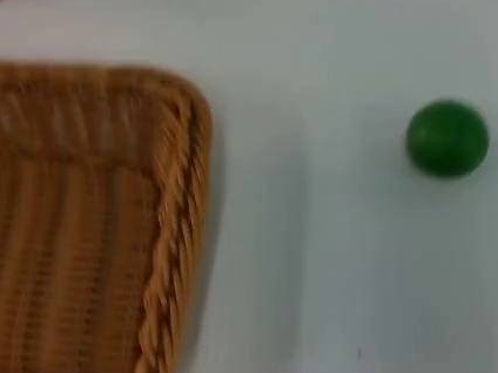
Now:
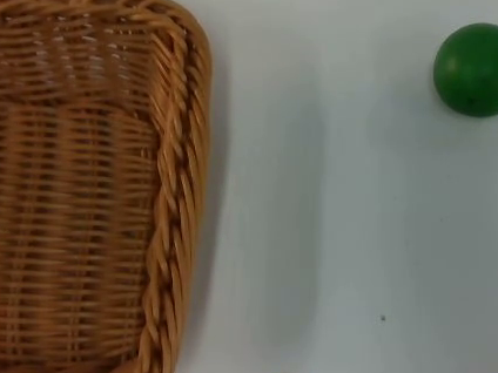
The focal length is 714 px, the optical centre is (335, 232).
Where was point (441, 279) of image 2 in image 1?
[410, 323]
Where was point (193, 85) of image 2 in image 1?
[195, 146]
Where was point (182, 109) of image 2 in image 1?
[185, 166]
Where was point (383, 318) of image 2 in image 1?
[359, 354]
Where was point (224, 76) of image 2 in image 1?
[220, 140]
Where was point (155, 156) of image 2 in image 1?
[156, 208]
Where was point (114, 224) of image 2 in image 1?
[115, 267]
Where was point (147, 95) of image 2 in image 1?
[151, 155]
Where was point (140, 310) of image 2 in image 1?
[136, 343]
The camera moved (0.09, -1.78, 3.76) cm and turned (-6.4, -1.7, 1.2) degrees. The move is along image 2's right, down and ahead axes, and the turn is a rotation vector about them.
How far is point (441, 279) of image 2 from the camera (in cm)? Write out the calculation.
Match in image 1: (410, 323)
Lens distortion: small
With the camera's turn undone = (410, 323) rotated by (6.4, 1.7, -1.2) degrees = (432, 241)
Disparity in y = 241 - 279 = -38 px
Pixels from centre = 241 - 232 = 9 px
Depth = (focal length · move down - pixels from centre · move ahead) / disparity = (714 · (-1.78) - 9 · 3.76) / (-38) = (-1270.92 - 33.84) / (-38) = -1304.76 / (-38) = 34.3 cm
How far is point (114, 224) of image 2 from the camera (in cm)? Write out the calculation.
Match in image 1: (115, 267)
Lens distortion: small
With the camera's turn undone = (115, 267) rotated by (6.4, 1.7, -1.2) degrees = (138, 192)
Disparity in y = 192 - 224 = -32 px
Pixels from centre = 192 - 232 = -40 px
Depth = (focal length · move down - pixels from centre · move ahead) / disparity = (714 · (-1.78) - (-40) · 3.76) / (-32) = (-1270.92 - (-150.4)) / (-32) = -1120.52 / (-32) = 35.0 cm
